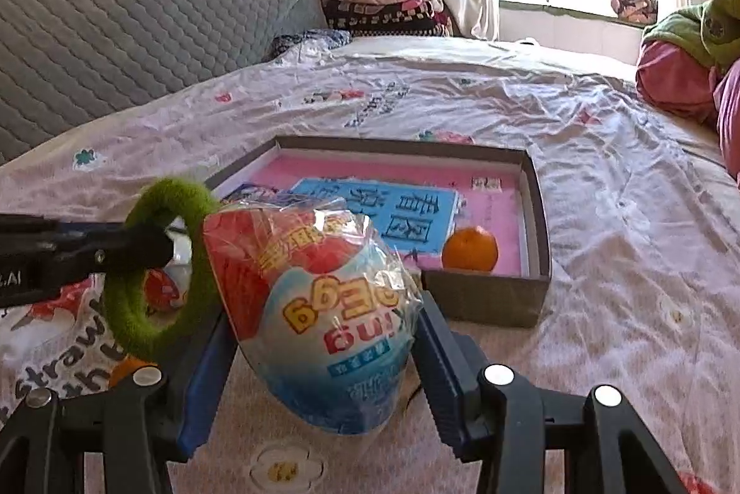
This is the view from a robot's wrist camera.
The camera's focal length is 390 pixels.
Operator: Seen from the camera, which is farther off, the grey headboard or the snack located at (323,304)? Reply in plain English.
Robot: The grey headboard is further.
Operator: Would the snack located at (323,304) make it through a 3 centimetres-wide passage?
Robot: No.
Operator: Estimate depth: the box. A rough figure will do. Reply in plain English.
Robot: Approximately 21 centimetres.
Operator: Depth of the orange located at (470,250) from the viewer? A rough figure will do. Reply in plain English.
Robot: About 23 centimetres from the camera.
